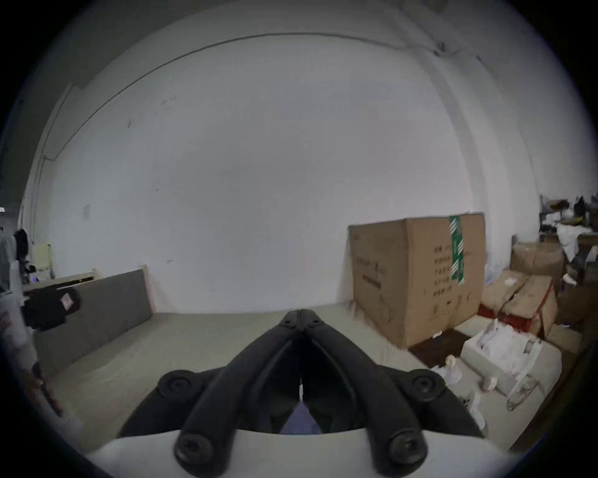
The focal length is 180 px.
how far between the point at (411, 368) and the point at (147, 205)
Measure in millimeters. Around 1799 millimeters.
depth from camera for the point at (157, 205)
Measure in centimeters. Around 102.9 centimeters.
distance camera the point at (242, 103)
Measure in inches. Around 40.7 inches.
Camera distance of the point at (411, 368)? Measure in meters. Around 0.401 meters.
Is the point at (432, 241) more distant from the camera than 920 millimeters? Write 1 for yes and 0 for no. 0
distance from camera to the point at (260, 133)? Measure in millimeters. Around 1054 millimeters.
